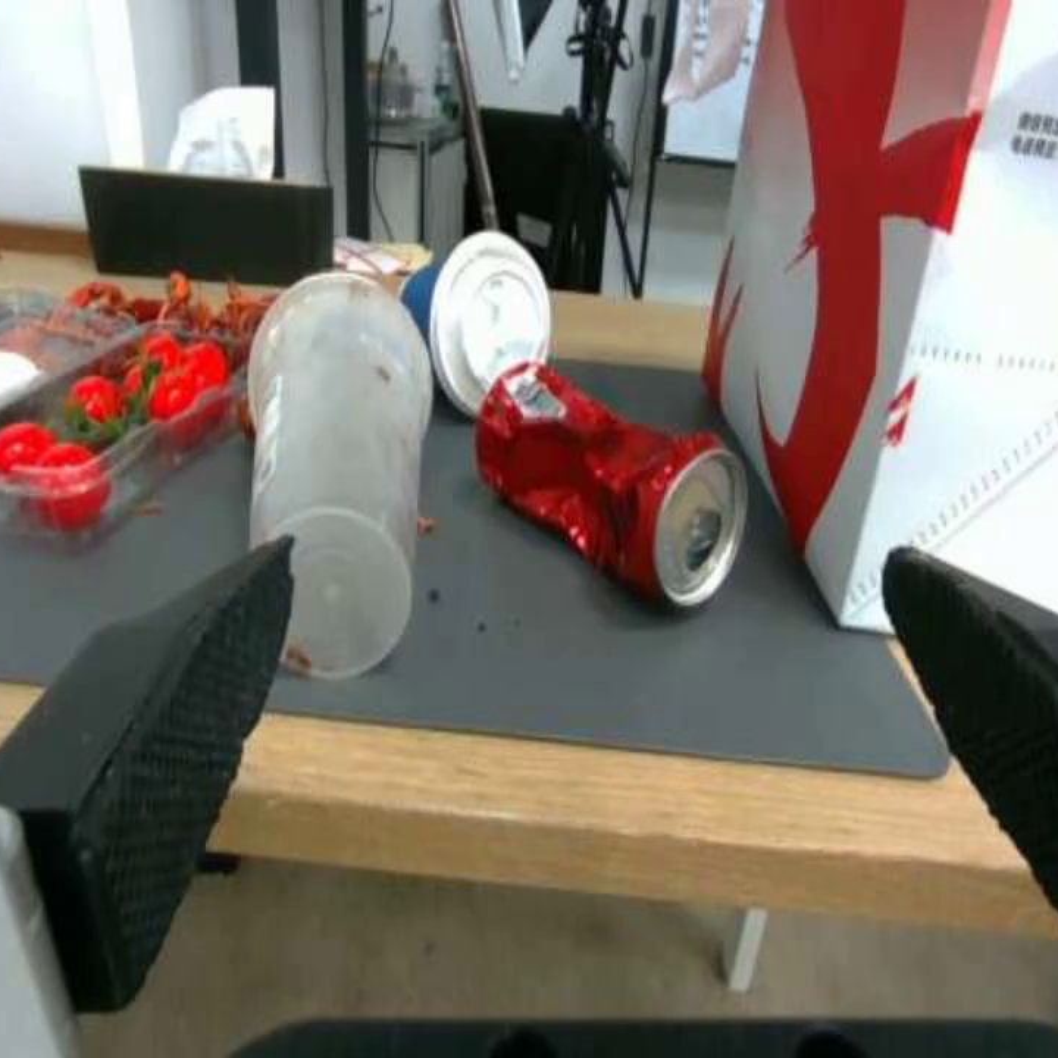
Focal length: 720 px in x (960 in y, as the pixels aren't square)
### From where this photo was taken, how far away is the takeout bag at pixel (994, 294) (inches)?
10.6 inches

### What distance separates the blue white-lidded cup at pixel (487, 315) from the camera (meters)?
0.475 meters

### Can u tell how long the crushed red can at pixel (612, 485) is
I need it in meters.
0.141 meters

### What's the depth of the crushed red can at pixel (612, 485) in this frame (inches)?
12.5 inches

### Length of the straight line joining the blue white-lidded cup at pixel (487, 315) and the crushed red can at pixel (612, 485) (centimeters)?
19.3 centimeters

